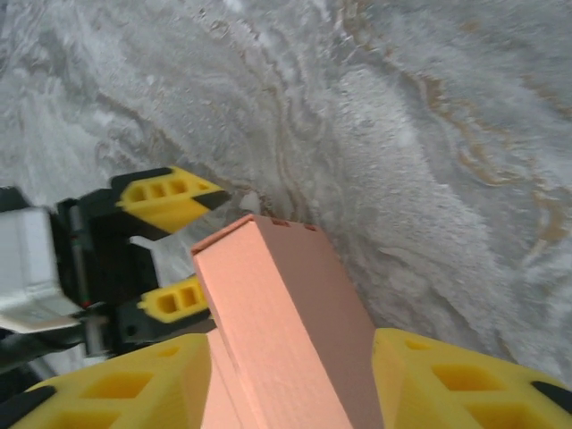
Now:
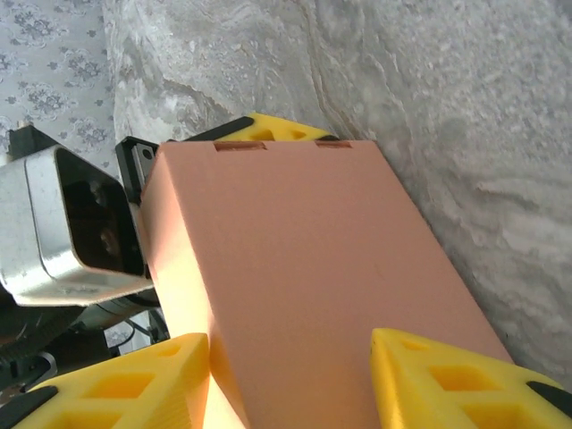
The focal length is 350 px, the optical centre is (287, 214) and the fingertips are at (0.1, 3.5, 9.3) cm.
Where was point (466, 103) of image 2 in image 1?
[379, 201]
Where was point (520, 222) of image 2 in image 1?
[399, 273]
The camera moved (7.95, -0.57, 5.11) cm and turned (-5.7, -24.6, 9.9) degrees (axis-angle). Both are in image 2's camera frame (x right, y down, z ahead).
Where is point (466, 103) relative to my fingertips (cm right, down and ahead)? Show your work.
Match in image 1: (379, 201)
Lens distortion: small
With the camera's turn undone = (379, 201) rotated by (5.7, 24.6, -9.9) degrees = (567, 123)
Parallax in x = 567 − 466 = 101 px
Pixels from centre = 567 − 287 = 280 px
Depth = (focal length × move right − pixels from centre × move ahead) ÷ parallax = (350 × 7.95 − 280 × 5.11) ÷ 101 = (2782.5 − 1430.8) ÷ 101 = 1351.7 ÷ 101 = 13.4 cm
Right of the camera = (x − centre x) × depth ÷ focal length = (466 − 287) × 13.4 ÷ 350 = 6.9 cm
Down from the camera = (y − centre y) × depth ÷ focal length = (103 − 214) × 13.4 ÷ 350 = -4.2 cm
From the fingertips = (right, down, depth) − fingertips = (6.9, -4.2, 13.4) − (0.1, 3.5, 9.3) = (6.8, -7.7, 4.1) cm
Would the fingertips close on that exact spot? no
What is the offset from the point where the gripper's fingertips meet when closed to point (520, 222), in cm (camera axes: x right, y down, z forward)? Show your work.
Match in image 1: (399, 273)
Lens distortion: small
With the camera's turn undone = (399, 273) rotated by (5.7, 24.6, -9.9) degrees = (612, 208)
Parallax in x = 612 − 520 = 92 px
Pixels from centre = 612 − 287 = 325 px
Depth = (focal length × move right − pixels from centre × move ahead) ÷ parallax = (350 × 7.95 − 325 × 5.11) ÷ 92 = (2782.5 − 1660.75) ÷ 92 = 1121.75 ÷ 92 = 12.2 cm
Right of the camera = (x − centre x) × depth ÷ focal length = (520 − 287) × 12.2 ÷ 350 = 8.1 cm
Down from the camera = (y − centre y) × depth ÷ focal length = (222 − 214) × 12.2 ÷ 350 = 0.3 cm
From the fingertips = (right, down, depth) − fingertips = (8.1, 0.3, 12.2) − (0.1, 3.5, 9.3) = (8.0, -3.2, 2.9) cm
Would the fingertips close on that exact spot? no
